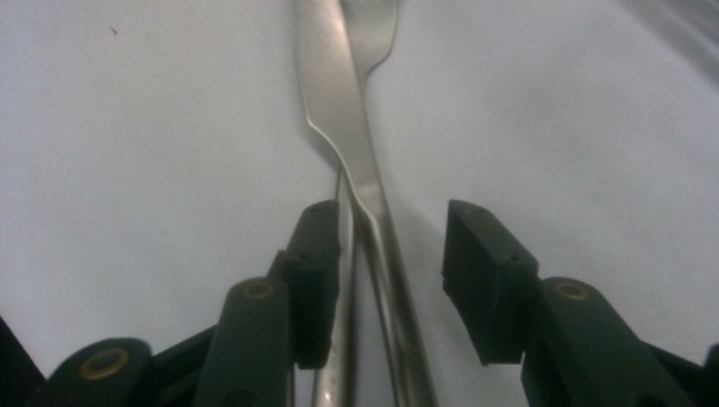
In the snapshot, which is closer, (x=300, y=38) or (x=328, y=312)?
(x=328, y=312)

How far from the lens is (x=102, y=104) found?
13.9cm

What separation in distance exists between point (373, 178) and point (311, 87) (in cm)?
4.1

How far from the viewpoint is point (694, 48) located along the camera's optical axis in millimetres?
125

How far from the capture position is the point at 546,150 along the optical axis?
0.126 metres

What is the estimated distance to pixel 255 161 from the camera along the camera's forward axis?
0.436 ft

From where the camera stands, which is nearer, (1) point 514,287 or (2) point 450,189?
(1) point 514,287

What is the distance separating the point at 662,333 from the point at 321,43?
0.150 meters

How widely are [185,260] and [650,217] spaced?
160 millimetres

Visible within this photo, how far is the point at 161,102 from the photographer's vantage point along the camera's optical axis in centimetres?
13.7

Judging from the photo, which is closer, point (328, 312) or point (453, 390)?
point (328, 312)

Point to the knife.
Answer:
(339, 102)

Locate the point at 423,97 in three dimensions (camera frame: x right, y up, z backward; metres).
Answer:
(0.023, 0.038, -0.130)

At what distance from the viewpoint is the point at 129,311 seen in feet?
0.431

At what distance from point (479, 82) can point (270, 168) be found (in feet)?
0.262

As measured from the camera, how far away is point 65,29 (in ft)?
0.468

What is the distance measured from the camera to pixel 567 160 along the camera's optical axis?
0.125m

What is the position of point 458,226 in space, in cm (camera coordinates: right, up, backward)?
(2.4, -0.5, -8.7)
